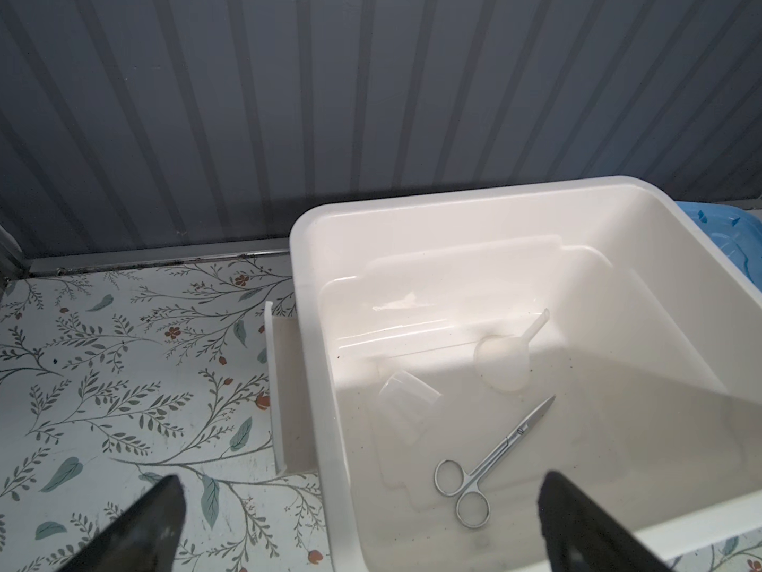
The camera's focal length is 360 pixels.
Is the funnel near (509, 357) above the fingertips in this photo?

Yes.

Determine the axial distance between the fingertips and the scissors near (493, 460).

17.3 cm.

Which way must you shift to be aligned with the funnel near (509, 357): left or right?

Right.

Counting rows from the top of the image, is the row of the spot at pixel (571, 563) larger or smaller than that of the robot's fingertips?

Larger.

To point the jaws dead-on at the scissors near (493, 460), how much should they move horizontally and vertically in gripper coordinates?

Right by 12.9 cm / down by 20.0 cm.

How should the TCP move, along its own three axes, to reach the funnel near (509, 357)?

Right by 17.1 cm / down by 15.6 cm / forward by 26.3 cm.

